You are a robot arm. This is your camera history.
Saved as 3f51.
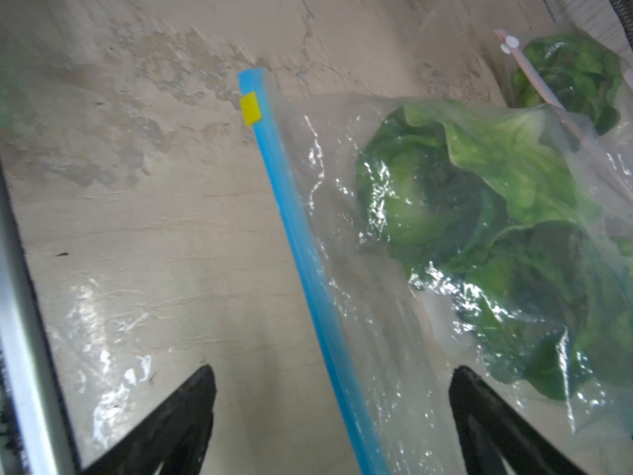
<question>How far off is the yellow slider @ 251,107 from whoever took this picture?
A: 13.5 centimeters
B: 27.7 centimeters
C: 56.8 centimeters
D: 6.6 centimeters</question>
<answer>A</answer>
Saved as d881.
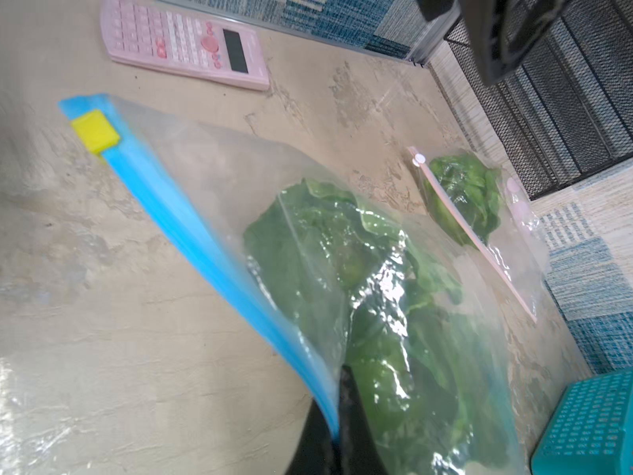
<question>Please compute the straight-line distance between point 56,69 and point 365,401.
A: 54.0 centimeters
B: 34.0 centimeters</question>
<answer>B</answer>
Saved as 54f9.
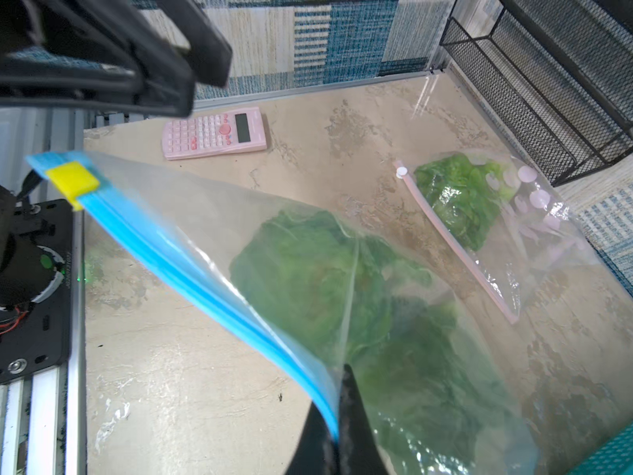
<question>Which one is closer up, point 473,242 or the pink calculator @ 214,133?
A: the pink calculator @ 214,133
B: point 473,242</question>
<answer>B</answer>
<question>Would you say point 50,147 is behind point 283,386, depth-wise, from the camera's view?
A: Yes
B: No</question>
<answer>A</answer>
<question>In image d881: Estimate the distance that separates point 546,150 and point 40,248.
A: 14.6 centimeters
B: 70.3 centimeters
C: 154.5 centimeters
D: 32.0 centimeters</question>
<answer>B</answer>
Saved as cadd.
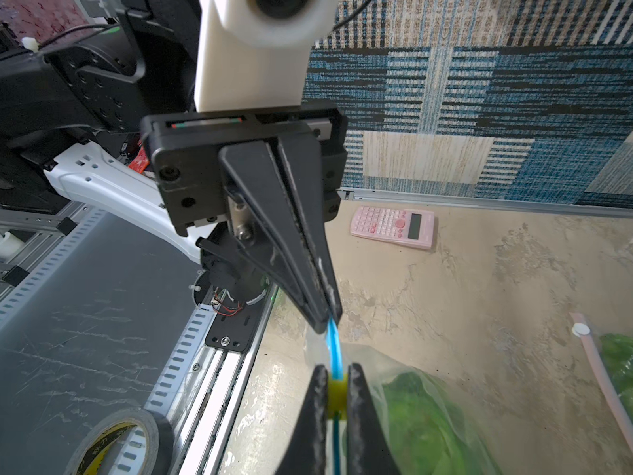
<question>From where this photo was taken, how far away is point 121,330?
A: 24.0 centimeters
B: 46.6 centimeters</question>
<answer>B</answer>
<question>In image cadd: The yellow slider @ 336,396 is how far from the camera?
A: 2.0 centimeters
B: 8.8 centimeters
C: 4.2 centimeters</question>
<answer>B</answer>
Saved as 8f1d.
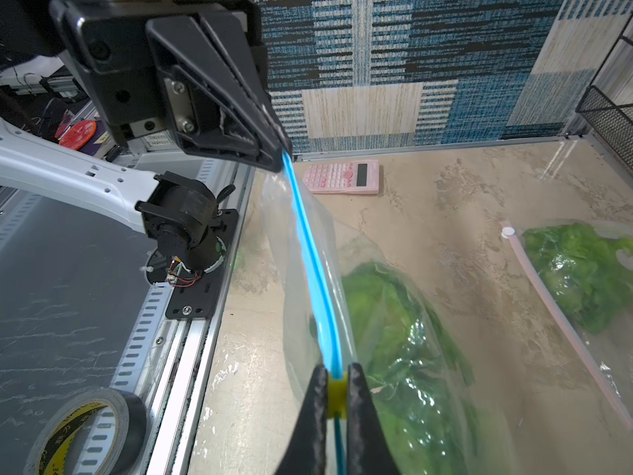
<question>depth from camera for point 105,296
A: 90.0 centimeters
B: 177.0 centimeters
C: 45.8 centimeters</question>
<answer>C</answer>
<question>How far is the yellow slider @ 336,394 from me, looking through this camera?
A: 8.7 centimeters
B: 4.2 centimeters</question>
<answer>A</answer>
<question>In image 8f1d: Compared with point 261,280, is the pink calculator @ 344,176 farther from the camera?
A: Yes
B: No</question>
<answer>A</answer>
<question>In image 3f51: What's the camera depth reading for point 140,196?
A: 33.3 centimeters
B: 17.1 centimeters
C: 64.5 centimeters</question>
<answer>B</answer>
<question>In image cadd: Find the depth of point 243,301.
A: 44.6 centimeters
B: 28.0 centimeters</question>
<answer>A</answer>
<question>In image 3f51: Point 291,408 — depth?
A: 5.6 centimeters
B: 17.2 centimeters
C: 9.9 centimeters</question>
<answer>B</answer>
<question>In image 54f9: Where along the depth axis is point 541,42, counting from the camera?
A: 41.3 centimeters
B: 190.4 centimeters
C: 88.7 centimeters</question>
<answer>A</answer>
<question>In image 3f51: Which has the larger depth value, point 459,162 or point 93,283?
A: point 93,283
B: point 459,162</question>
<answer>A</answer>
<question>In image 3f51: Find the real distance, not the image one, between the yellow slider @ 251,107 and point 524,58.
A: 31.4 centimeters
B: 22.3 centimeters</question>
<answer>A</answer>
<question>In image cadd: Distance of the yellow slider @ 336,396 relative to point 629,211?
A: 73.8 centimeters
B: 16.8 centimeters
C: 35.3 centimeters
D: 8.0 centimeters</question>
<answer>A</answer>
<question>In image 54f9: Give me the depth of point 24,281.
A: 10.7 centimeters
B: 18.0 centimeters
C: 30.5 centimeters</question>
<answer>C</answer>
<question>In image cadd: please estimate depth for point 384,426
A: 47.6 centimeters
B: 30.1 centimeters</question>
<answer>B</answer>
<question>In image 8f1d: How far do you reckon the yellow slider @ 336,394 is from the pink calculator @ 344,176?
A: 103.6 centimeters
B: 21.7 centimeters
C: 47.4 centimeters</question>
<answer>C</answer>
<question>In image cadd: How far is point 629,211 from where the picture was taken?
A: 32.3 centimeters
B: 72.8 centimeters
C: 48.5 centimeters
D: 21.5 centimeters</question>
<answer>C</answer>
